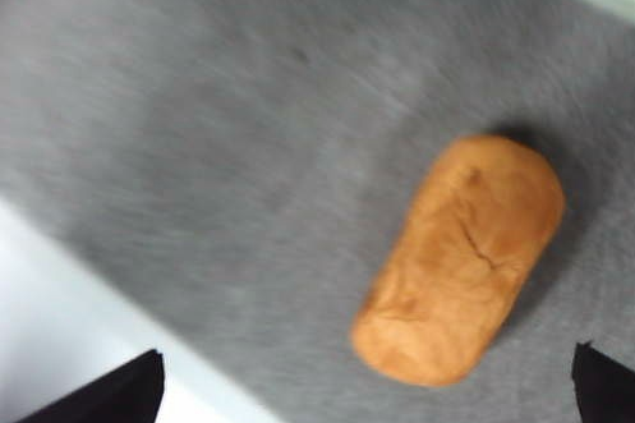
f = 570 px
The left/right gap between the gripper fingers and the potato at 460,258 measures 2.8 cm to the right.
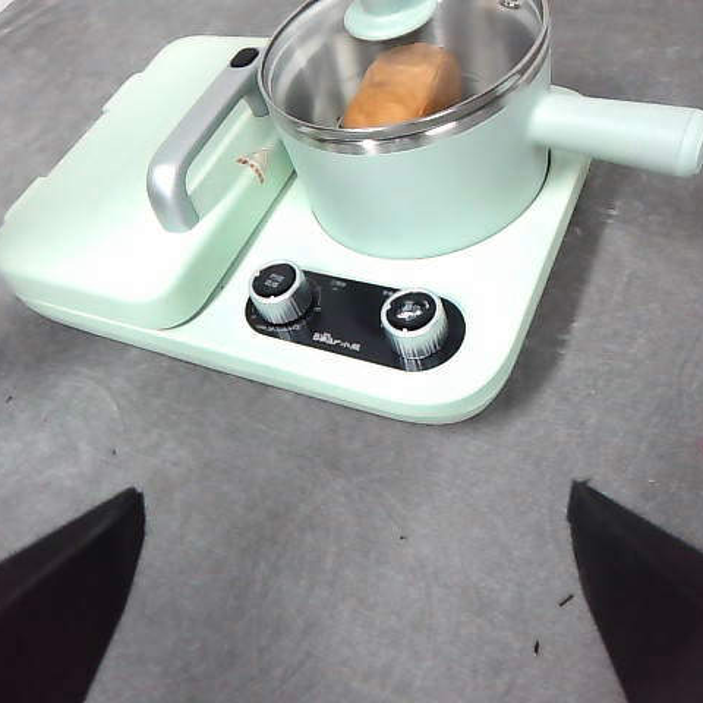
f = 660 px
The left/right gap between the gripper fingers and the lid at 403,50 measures 2.5 cm to the right.
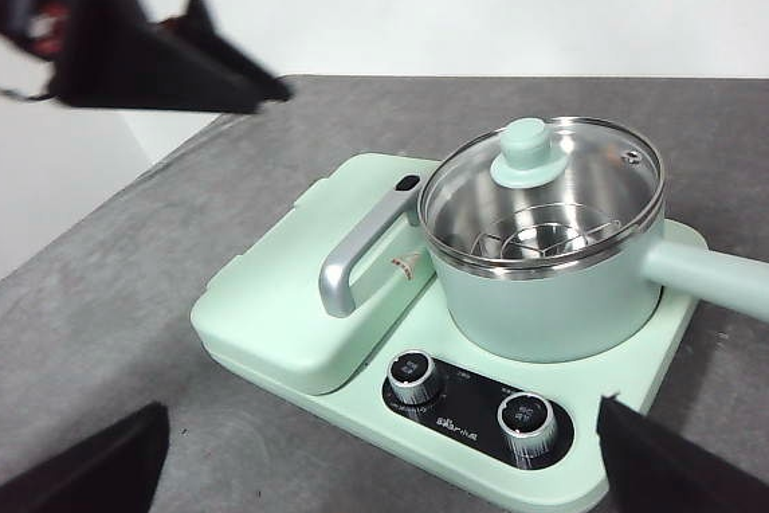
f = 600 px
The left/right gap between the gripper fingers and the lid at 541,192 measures 10.3 cm to the right.
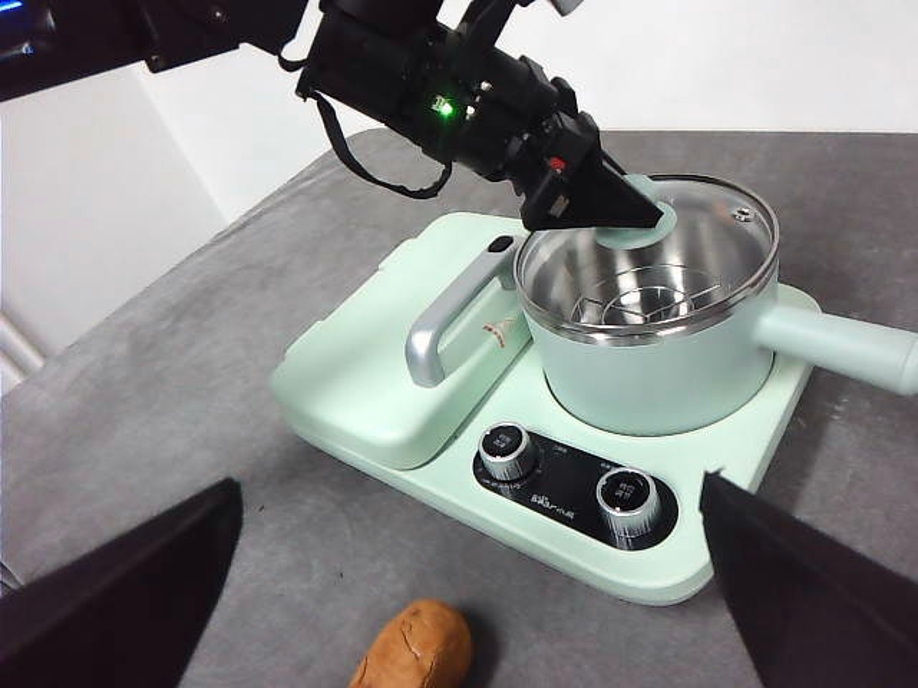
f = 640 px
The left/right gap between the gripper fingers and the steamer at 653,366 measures 10.2 cm to the right.
